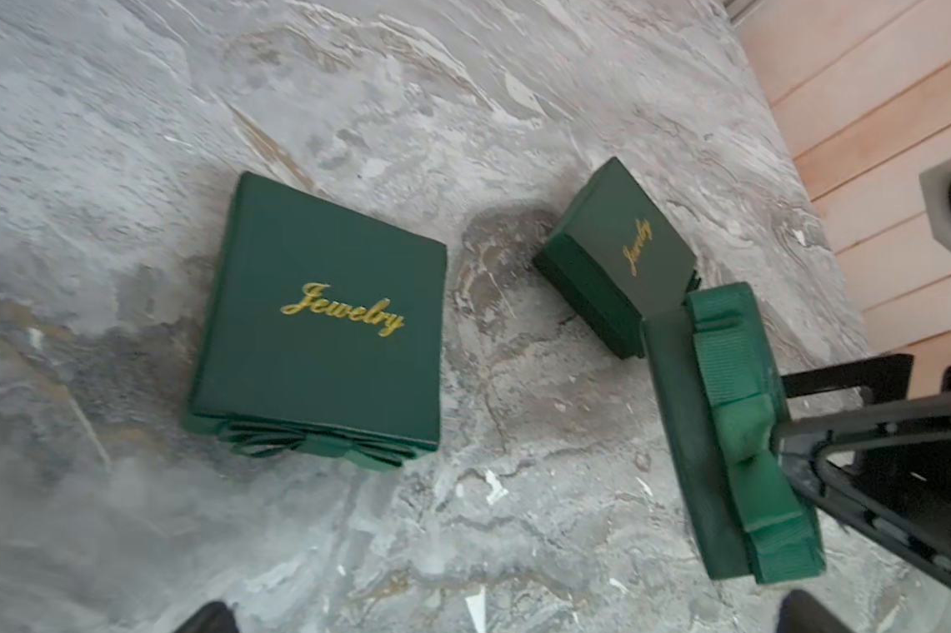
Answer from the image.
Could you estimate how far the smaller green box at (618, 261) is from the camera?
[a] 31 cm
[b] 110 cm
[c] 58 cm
a
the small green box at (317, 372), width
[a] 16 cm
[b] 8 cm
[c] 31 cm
b
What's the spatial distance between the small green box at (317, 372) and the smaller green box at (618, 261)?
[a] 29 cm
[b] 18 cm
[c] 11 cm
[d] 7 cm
b
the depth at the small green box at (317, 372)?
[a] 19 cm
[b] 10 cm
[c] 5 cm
a
